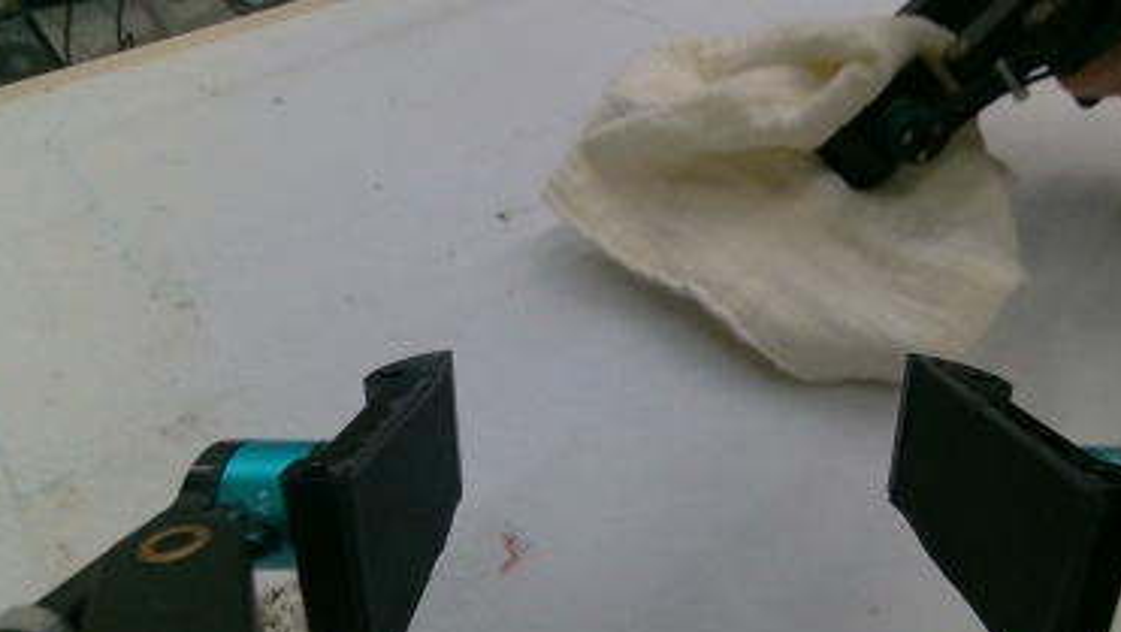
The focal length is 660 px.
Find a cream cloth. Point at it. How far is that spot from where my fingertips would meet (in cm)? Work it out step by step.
Where the fingertips would meet: at (669, 406), depth ≈ 11.4 cm
Cream cloth: at (850, 279), depth ≈ 20.3 cm
Forward = object depth − fingertip depth = 20.3 − 11.4 = 8.9 cm
Right of the fingertips ≈ 6.4 cm
Down from the fingertips ≈ -3.3 cm
Distance = √(forward² + right² + down²) = √(8.9² + 6.4² + (-3.3)²) = 11.4 cm
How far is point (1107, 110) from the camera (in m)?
0.305
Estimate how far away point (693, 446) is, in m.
0.187
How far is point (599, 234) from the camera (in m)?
0.223
